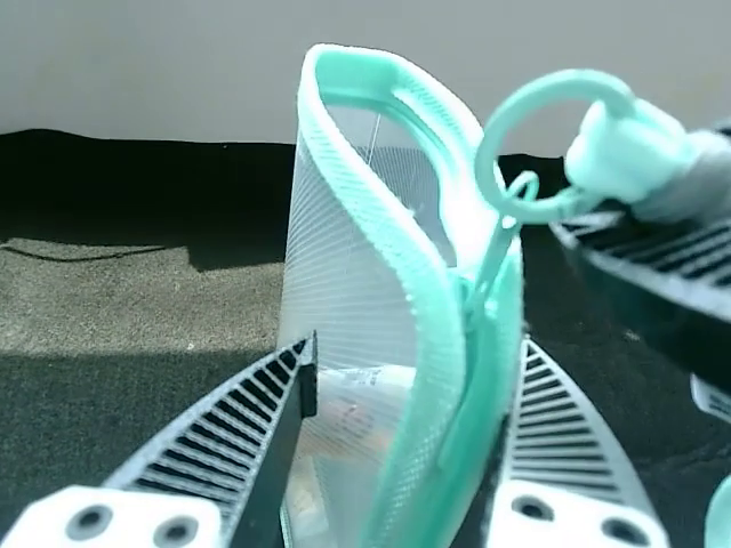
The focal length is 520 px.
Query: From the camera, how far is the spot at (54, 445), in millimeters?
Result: Roughly 253 millimeters
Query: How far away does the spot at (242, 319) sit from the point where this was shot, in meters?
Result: Roughly 0.313 meters
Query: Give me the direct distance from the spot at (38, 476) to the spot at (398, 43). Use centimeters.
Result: Roughly 35.4 centimeters
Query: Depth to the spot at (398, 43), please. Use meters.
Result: Roughly 0.392 meters
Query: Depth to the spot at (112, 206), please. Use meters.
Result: Roughly 0.339 meters
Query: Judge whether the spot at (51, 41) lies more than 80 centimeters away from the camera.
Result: Nope
